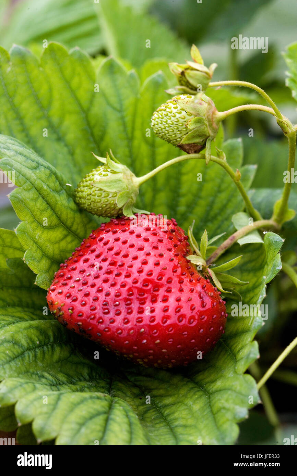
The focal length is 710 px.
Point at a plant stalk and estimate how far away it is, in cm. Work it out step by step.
Position in the image: (217, 161)
Edges: (161, 164), (261, 216)
Span in the image = sqrt((261 - 161)^2 + (216 - 164)^2) = 113 px
Physical span ≈ 2.7 cm
Distance from the camera = focal length * physical span / span in the image = 710 * 2.7 / 113 = 17.0 cm
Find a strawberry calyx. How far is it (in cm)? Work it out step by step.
Position in the image: (214, 268)
Edges: (188, 230), (240, 298)
Span in the image = sqrt((240 - 188)^2 + (298 - 230)^2) = 86 px
Physical span ≈ 2.0 cm
Distance from the camera = focal length * physical span / span in the image = 710 * 2.0 / 86 = 16.5 cm
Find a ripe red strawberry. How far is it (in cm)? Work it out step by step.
Position in the image: (139, 293)
Edges: (68, 258), (220, 335)
Span in the image = sqrt((220 - 68)^2 + (335 - 258)^2) = 170 px
Physical span ≈ 3.9 cm
Distance from the camera = focal length * physical span / span in the image = 710 * 3.9 / 170 = 16.3 cm
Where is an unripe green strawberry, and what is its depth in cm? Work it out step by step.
Position in the image: (108, 190)
Edges: (74, 195), (138, 185)
Span in the image = sqrt((138 - 74)^2 + (195 - 185)^2) = 65 px
Physical span ≈ 1.5 cm
Distance from the camera = focal length * physical span / span in the image = 710 * 1.5 / 65 = 16.4 cm
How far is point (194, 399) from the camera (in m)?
0.161
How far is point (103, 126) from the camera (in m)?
0.193
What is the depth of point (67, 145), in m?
0.193
